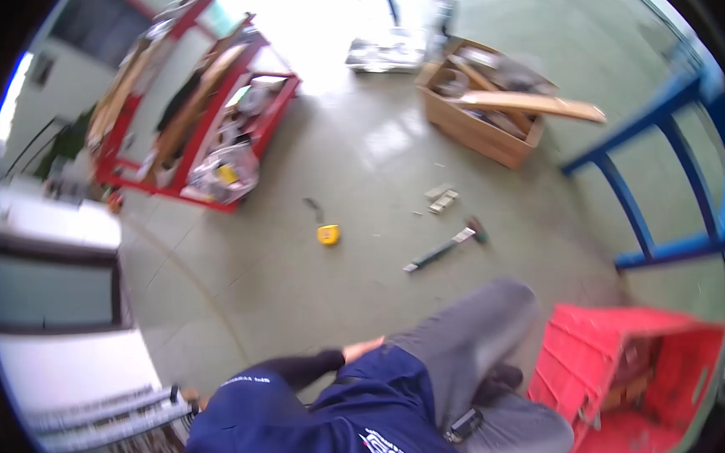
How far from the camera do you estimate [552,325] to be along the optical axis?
62.3cm

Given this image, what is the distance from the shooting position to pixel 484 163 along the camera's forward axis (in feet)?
2.516

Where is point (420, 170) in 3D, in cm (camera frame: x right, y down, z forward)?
(19.5, -19.2, 84.5)

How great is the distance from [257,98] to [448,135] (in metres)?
0.826

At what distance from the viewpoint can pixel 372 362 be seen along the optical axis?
463 mm

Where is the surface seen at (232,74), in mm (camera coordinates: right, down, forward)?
(-433, -503, 658)

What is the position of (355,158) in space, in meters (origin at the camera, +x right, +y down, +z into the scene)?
(-0.028, -0.249, 0.917)

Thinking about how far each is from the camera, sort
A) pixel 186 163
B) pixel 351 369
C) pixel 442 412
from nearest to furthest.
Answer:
pixel 442 412 < pixel 351 369 < pixel 186 163

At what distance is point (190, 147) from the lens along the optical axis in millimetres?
666

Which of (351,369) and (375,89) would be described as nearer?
(351,369)

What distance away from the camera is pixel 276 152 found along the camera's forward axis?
40.33 inches

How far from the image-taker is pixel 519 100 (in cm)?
61.4

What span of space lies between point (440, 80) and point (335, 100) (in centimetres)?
46.3

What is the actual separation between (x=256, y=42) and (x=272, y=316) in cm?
106.0

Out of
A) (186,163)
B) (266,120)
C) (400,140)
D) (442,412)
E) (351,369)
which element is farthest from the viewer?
(266,120)

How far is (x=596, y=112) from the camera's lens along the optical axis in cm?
45.1

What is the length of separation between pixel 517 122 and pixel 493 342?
2.250 ft

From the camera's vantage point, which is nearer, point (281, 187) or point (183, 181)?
point (183, 181)

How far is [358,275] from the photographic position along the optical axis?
0.870 metres

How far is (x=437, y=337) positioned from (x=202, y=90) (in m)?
0.943

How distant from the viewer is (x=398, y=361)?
17.56 inches

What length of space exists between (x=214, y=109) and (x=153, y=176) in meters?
0.302

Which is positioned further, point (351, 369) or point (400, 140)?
point (400, 140)
